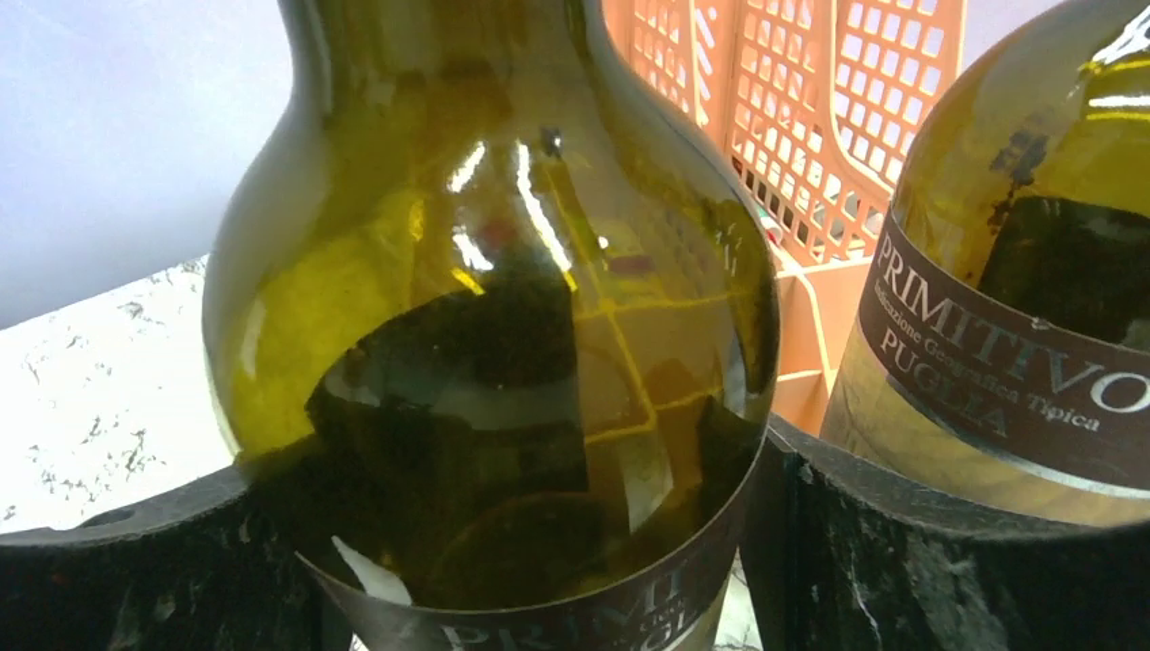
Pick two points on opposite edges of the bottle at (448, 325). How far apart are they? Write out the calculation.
True span ≈ 8.0 cm
Endpoints: (204, 325), (777, 325)
Span in pixels = 777 − 204 = 573 px
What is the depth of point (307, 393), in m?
0.069
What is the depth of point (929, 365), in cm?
10.9
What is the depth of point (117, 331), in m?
0.387
